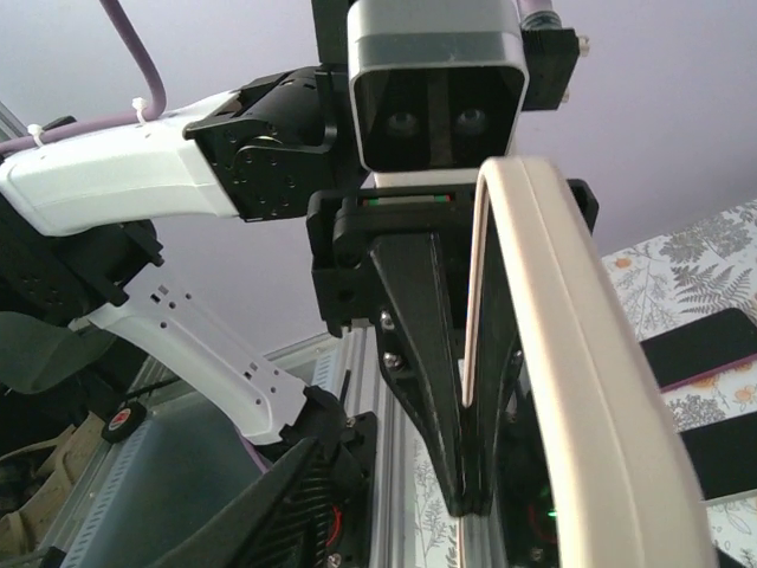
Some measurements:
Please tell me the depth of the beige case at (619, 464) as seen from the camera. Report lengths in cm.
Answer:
5
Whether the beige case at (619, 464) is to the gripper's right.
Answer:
yes
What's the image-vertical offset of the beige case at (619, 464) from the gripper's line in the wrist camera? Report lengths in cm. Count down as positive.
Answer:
-4
